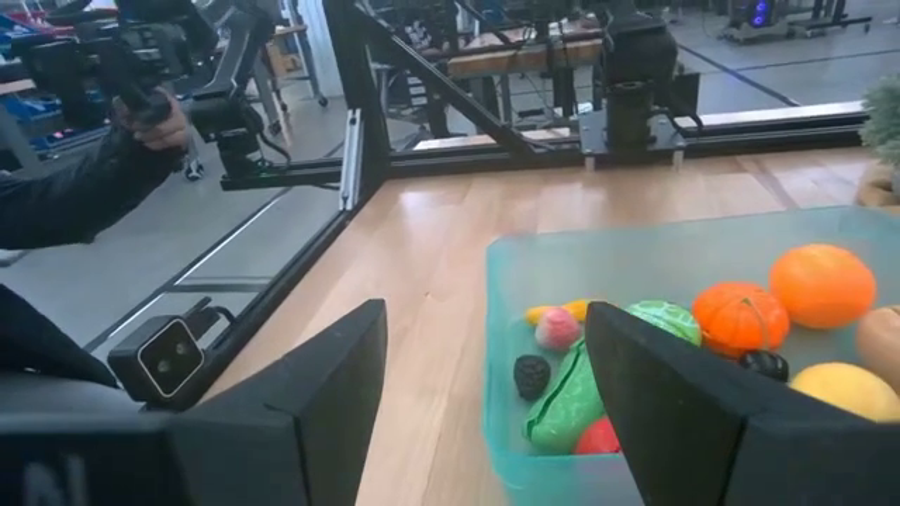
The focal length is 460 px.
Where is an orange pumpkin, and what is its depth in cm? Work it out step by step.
Location: (738, 311)
Opposite edges: (733, 283), (748, 350)
Size in pixels = sqrt((748 - 733)**2 + (350 - 283)**2) = 69 px
Actual size ~ 4.3 cm
Distance from the camera = focal length * actual size / size in pixels = 460 * 4.3 / 69 = 28.7 cm
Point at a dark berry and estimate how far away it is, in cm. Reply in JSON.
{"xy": [532, 366], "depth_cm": 28.2}
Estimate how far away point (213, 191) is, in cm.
370.5
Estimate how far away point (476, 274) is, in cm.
42.4
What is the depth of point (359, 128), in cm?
64.0
